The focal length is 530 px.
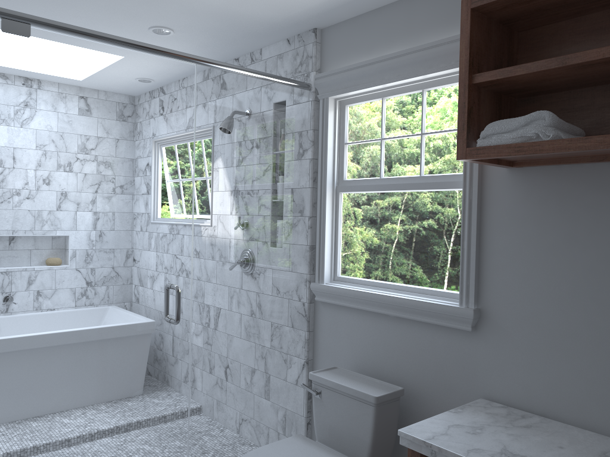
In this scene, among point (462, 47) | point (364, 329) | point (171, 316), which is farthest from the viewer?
point (171, 316)

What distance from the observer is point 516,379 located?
2.08 metres

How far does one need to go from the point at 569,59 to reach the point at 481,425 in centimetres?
126

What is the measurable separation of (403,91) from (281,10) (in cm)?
75

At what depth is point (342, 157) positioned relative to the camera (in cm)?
292

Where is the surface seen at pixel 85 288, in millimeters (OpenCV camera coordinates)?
(-2434, 670, 5858)

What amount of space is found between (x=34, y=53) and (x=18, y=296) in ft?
10.0

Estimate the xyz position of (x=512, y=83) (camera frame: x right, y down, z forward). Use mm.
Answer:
(723, -505, 1839)

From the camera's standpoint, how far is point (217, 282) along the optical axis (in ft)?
18.6

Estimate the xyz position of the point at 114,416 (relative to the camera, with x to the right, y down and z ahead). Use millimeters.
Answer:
(-1701, 1685, 4721)

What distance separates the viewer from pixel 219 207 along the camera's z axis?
6080mm

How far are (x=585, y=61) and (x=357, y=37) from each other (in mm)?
1394

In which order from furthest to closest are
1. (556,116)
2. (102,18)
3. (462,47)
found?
(102,18)
(462,47)
(556,116)

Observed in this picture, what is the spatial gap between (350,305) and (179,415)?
3.09 meters

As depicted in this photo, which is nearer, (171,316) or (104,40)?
(104,40)

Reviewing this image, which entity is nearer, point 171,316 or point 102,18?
point 102,18

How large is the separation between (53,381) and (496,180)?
4.26 metres

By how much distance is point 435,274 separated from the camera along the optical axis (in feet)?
46.1

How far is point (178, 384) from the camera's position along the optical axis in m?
5.48

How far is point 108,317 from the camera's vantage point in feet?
19.1

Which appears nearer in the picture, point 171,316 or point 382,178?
point 382,178

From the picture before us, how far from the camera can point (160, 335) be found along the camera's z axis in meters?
5.75

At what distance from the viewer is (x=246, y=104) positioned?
6738 millimetres
